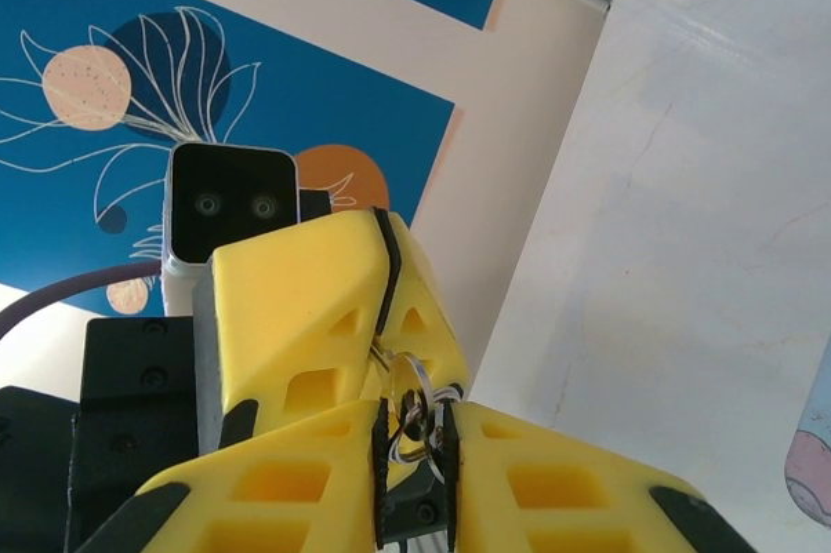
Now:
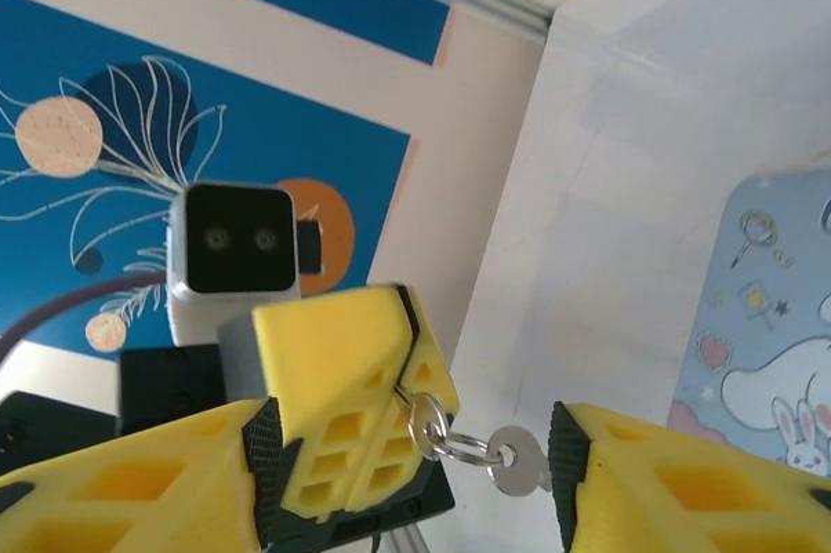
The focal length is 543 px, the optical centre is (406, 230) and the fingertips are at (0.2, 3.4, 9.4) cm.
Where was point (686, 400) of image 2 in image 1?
[819, 433]
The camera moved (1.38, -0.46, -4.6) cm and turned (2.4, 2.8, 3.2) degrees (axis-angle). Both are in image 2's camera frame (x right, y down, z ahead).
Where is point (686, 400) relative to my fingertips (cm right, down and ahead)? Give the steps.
In image 1: (819, 433)
Lens distortion: small
Corrected for the turn = (819, 433) rotated by (-2.4, -2.8, -3.2) degrees = (795, 429)
Shift in x = 795 − 686 = 109 px
Pixels from centre = 795 − 406 = 389 px
Depth = (focal length × move right − pixels from centre × move ahead) ÷ shift = (543 × 1.38 − 389 × (-4.6)) ÷ 109 = (749.34 − (-1789.4)) ÷ 109 = 2538.74 ÷ 109 = 23.3 cm
Right of the camera ≈ 12.2 cm
Down from the camera ≈ 7.4 cm
From the fingertips = (right, down, depth) − fingertips = (12.2, 7.4, 23.3) − (0.2, 3.4, 9.4) = (12.0, 4.0, 13.9) cm
Between the fingers? no
